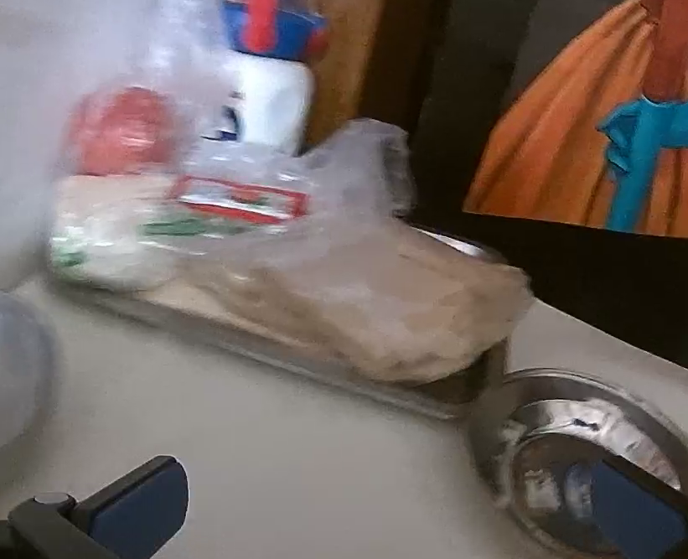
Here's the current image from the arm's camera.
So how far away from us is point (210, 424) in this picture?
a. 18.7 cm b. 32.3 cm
b
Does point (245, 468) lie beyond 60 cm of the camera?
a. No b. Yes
a
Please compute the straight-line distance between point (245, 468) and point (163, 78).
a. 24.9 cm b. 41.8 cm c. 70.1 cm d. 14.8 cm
a
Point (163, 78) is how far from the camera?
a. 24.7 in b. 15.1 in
b
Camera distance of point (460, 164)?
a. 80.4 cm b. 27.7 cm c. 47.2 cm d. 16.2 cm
a
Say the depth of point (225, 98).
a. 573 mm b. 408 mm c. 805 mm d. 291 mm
b
